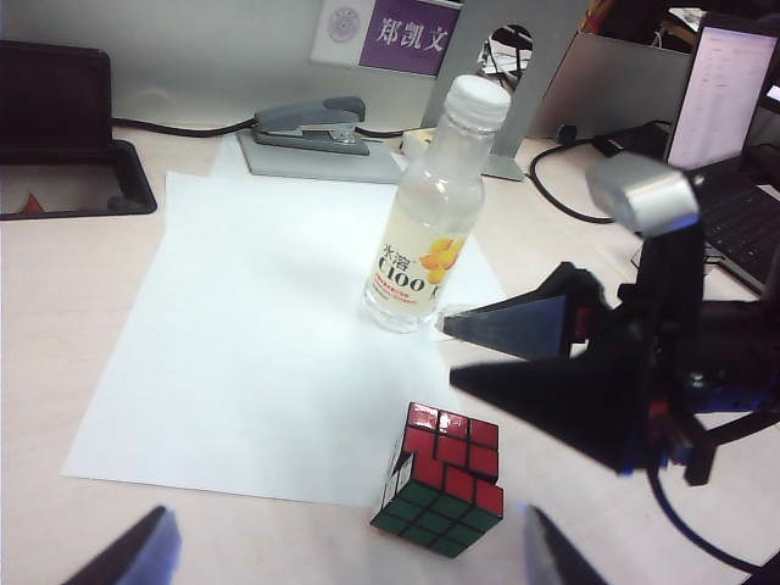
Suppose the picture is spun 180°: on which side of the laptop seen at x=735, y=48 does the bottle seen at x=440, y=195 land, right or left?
right

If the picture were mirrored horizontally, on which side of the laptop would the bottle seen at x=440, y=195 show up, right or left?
right

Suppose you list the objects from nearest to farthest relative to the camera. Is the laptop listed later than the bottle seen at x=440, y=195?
yes

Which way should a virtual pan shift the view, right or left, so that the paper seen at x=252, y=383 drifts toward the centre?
left

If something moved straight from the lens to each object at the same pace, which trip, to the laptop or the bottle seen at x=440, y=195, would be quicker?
the bottle

